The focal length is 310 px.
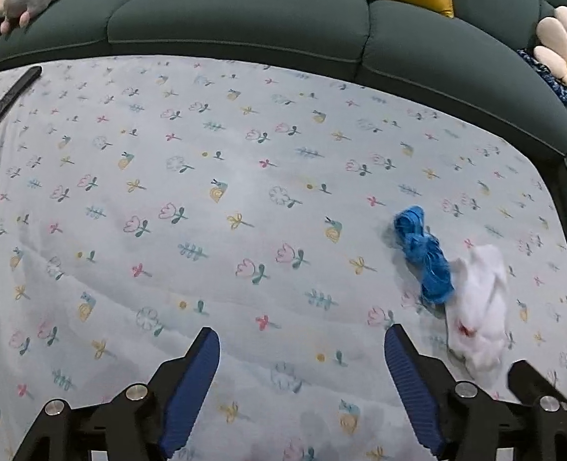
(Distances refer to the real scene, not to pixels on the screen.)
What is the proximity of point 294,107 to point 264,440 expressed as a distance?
296mm

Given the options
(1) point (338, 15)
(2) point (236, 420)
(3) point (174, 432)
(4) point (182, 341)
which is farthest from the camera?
(1) point (338, 15)

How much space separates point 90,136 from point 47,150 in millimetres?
56

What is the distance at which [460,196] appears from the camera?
0.268m

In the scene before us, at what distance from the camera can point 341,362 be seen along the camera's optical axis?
18.3 cm

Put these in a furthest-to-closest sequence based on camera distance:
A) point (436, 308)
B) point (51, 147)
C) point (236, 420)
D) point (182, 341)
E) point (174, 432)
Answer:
1. point (51, 147)
2. point (436, 308)
3. point (182, 341)
4. point (236, 420)
5. point (174, 432)

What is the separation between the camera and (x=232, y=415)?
0.522 feet

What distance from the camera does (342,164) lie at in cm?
26.9

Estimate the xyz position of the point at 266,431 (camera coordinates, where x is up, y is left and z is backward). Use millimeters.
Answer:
(-120, 12, -156)

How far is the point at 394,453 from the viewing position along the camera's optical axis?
0.151 metres

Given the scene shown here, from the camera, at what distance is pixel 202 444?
147 mm

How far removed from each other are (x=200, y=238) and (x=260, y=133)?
12.1cm

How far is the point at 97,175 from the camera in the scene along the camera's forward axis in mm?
239

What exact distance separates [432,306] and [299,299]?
10.2 cm

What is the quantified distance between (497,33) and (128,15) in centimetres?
123.4

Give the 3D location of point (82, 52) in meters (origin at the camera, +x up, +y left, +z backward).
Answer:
(0.530, 0.597, -0.653)

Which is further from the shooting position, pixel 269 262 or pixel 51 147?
pixel 51 147

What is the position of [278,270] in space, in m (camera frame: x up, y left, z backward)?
(-0.027, 0.003, -0.212)

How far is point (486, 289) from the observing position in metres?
0.183

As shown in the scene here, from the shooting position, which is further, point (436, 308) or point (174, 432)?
point (436, 308)

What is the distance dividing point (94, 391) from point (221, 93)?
301mm

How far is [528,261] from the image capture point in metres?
0.237

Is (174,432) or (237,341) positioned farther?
(237,341)
